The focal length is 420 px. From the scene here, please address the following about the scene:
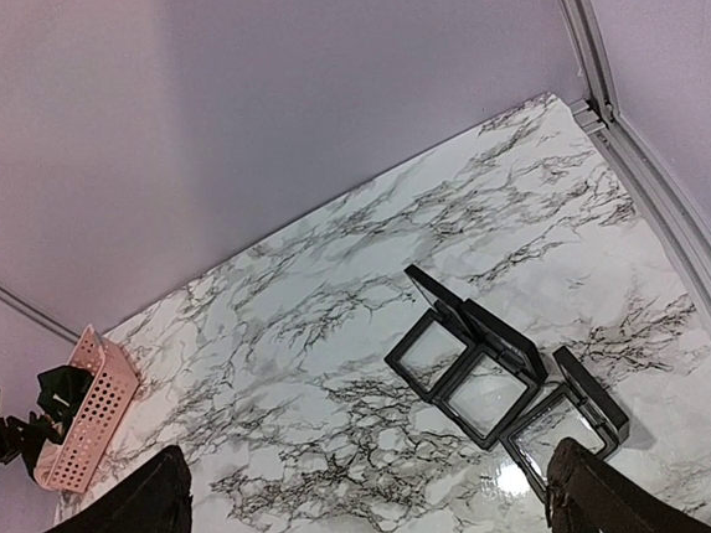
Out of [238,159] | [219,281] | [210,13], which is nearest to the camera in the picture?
[210,13]

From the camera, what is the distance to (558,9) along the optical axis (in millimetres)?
399

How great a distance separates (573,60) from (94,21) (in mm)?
600

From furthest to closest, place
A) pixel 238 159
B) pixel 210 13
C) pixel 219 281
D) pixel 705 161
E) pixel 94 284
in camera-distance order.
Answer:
1. pixel 94 284
2. pixel 219 281
3. pixel 238 159
4. pixel 210 13
5. pixel 705 161

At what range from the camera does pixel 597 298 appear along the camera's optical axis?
32.3 centimetres

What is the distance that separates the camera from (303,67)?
1.516 ft

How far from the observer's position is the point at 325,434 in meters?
0.410

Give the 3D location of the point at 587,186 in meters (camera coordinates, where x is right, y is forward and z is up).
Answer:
(0.237, 0.384, 0.081)

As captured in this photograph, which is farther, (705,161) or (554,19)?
(554,19)

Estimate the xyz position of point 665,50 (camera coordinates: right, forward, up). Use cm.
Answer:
(26.8, 26.3, 18.5)

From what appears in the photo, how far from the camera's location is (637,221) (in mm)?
332

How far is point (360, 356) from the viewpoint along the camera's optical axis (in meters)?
0.441

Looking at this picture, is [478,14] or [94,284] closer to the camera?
[478,14]

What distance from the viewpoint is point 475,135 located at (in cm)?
52.0

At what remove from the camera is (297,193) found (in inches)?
24.21

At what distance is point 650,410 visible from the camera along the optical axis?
250mm

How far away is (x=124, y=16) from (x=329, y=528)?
59.4cm

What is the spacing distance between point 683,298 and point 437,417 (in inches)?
9.30

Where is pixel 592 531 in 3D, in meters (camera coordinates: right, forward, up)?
(0.055, 0.075, -0.063)

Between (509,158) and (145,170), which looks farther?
(145,170)

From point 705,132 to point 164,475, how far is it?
0.421 meters

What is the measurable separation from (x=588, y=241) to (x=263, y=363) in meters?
0.401

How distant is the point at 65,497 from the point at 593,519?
0.973m
